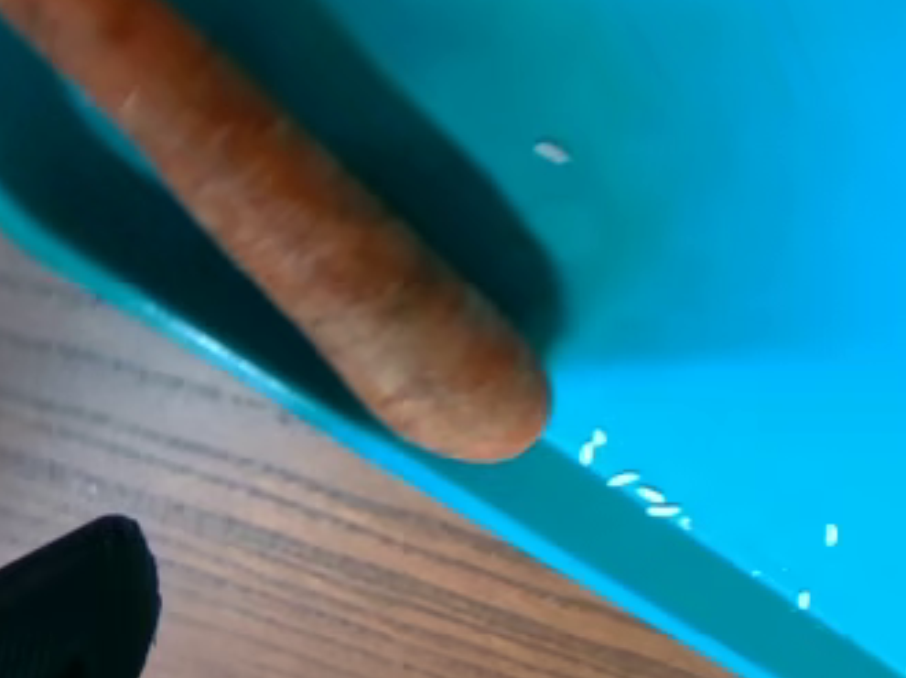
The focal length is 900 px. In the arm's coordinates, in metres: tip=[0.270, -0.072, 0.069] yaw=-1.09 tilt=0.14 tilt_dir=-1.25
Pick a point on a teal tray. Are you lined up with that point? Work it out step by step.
Teal tray: at (893, 72)
Going straight down, the gripper lands at: (519, 242)
Error right in the image ≈ 0.066 m
Error up in the image ≈ 0.030 m
Image right, in the arm's axes = (cos(yaw), sin(yaw)) = (cos(-1.09), sin(-1.09)) = (0.462, -0.887)
Image up, in the arm's axes = (-sin(yaw), cos(yaw)) = (0.887, 0.462)
Move = error right × image right + error up × image up = 0.066 × (0.462, -0.887) + 0.030 × (0.887, 0.462) = (0.057, -0.045) m
Goal = tip + move = (0.270, -0.072) + (0.057, -0.045) = (0.327, -0.117) m
Distance to move = √(0.057² + (-0.045)²) = 0.073 m
Lined up (within 0.02 m)? 0.073 ≥ 0.02, so no
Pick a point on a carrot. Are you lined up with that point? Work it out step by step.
Carrot: at (429, 358)
Going straight down, the gripper lands at: (519, 242)
Error right in the image ≈ -0.016 m
Error up in the image ≈ -0.007 m
Image right, in the arm's axes = (cos(yaw), sin(yaw)) = (cos(-1.09), sin(-1.09)) = (0.462, -0.887)
Image up, in the arm's axes = (-sin(yaw), cos(yaw)) = (0.887, 0.462)
Move = error right × image right + error up × image up = -0.016 × (0.462, -0.887) + (-0.007) × (0.887, 0.462) = (-0.014, 0.011) m
Goal = tip + move = (0.270, -0.072) + (-0.014, 0.011) = (0.256, -0.061) m
Distance to move = √((-0.014)² + 0.011²) = 0.018 m
Lined up (within 0.02 m)? 0.018 < 0.02, so yes
